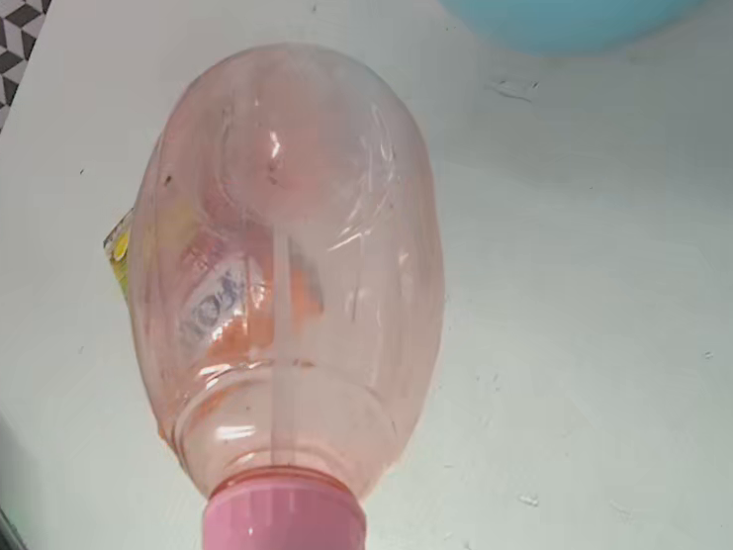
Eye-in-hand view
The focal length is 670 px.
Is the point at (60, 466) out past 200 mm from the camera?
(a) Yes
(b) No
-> a
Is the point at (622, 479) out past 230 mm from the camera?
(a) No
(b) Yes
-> b
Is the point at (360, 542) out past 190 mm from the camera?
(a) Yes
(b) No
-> b
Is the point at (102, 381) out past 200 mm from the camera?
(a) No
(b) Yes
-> b
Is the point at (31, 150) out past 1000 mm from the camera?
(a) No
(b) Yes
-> a
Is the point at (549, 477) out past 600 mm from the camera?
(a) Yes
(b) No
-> b
